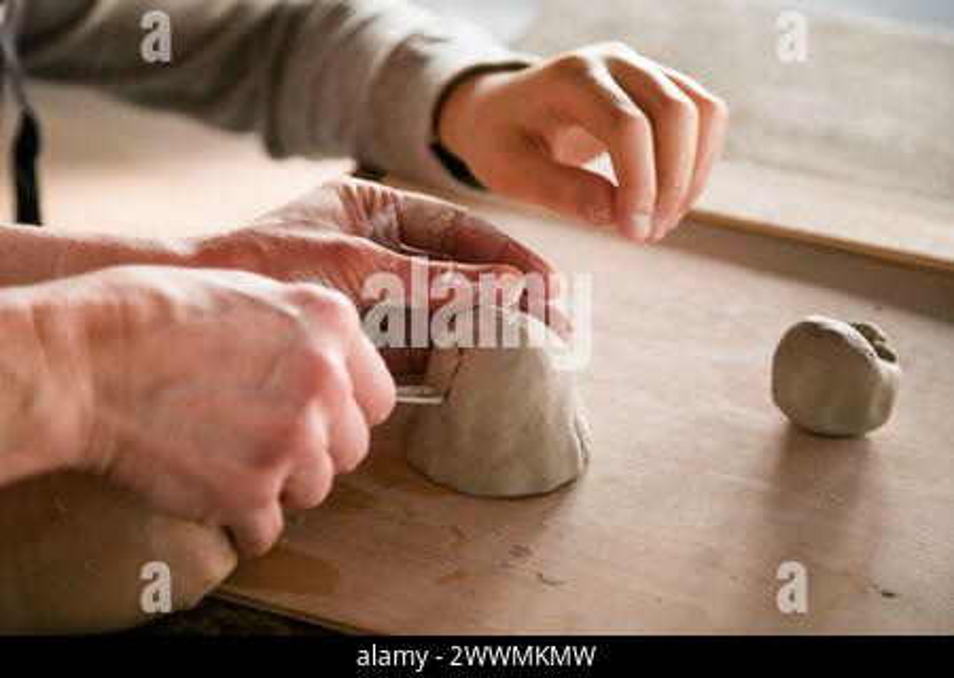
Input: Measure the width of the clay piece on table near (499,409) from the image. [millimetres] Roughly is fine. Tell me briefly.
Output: Approximately 75 mm.
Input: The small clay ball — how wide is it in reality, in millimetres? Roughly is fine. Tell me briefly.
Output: Roughly 53 mm.
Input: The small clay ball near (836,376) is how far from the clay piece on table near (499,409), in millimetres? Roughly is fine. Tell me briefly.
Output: About 145 mm, straight-line.
